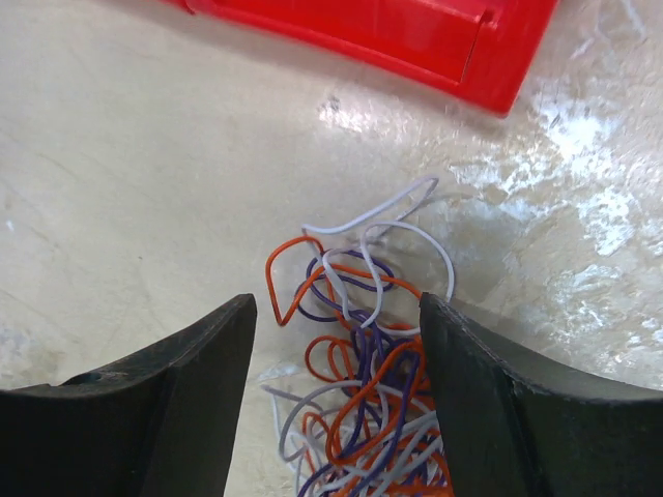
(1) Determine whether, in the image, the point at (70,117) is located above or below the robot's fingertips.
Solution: Above
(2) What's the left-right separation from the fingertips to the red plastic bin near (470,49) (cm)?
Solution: Right by 4.7 centimeters
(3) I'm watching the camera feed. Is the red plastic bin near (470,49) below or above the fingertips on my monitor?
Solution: Above
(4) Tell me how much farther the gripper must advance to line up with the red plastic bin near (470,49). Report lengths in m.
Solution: 0.064 meters
